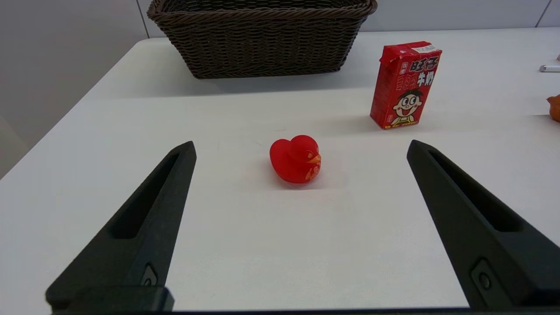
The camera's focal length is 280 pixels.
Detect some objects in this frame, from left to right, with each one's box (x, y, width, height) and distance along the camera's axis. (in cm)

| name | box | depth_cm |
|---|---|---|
| brown wicker basket | [147, 0, 230, 79] | 36.5 |
| red rubber duck | [270, 135, 51, 48] | 24.2 |
| red milk carton | [370, 41, 72, 88] | 27.9 |

